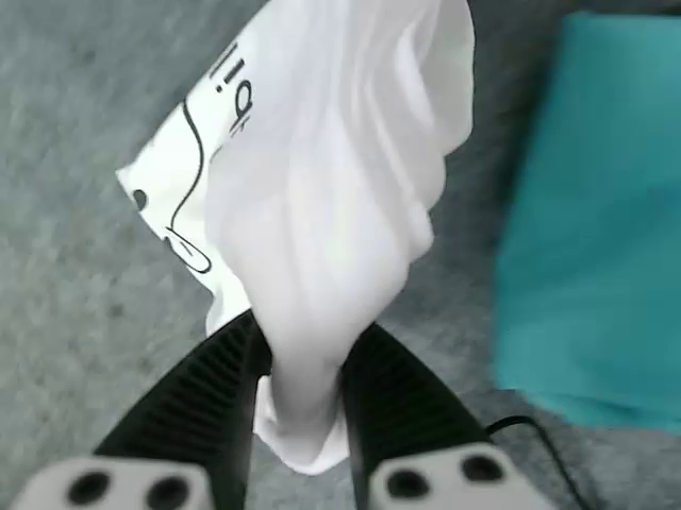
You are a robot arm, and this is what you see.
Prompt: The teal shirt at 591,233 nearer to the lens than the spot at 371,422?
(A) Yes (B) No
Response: B

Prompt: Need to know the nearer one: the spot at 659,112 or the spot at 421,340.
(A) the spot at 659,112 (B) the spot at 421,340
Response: A

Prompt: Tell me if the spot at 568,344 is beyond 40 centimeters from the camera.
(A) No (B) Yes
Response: A

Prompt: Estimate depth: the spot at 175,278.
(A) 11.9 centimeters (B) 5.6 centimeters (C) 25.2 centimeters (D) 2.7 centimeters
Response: C

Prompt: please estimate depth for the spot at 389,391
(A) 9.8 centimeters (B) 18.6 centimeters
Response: A

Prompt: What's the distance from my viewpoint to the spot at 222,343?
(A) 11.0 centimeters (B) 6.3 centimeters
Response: A

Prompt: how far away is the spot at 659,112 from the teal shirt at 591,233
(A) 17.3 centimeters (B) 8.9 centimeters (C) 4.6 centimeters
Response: C

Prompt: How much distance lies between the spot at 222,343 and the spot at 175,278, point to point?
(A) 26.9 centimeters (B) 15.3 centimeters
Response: B

